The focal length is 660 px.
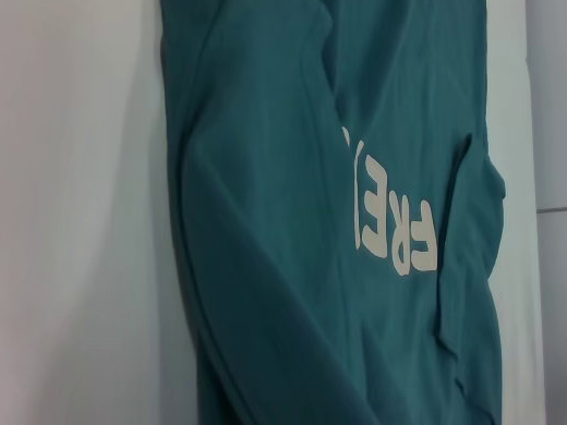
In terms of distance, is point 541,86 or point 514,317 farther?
point 541,86

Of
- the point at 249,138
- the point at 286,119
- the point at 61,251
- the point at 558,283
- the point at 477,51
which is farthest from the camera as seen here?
the point at 558,283

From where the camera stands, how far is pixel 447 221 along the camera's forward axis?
47.6cm

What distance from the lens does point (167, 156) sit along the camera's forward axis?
0.22 m

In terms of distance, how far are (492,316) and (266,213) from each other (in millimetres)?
334

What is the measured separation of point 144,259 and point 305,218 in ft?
0.29

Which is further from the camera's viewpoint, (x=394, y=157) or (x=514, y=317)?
(x=514, y=317)

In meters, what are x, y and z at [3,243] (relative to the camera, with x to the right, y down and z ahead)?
(-0.066, 0.007, 0.159)

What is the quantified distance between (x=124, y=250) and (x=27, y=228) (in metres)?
0.03

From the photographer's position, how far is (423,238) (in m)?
0.43

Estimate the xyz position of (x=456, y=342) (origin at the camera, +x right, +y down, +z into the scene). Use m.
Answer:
(0.117, 0.089, 0.448)

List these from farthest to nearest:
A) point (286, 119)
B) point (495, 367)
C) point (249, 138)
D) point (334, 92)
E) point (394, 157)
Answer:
point (495, 367)
point (394, 157)
point (334, 92)
point (286, 119)
point (249, 138)

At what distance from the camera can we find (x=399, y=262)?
1.299 feet

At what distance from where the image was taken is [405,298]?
0.40m

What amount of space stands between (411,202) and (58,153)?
285 mm

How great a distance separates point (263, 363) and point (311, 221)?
7.4cm

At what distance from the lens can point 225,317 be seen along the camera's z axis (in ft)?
0.72

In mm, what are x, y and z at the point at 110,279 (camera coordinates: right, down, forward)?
(-49, 19, 189)

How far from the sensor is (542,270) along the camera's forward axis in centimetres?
89.9

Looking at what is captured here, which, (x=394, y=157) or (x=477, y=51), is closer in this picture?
(x=394, y=157)

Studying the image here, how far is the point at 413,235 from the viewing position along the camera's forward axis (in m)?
0.42

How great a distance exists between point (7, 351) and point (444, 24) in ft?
1.49

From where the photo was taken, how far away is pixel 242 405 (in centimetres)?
22.1
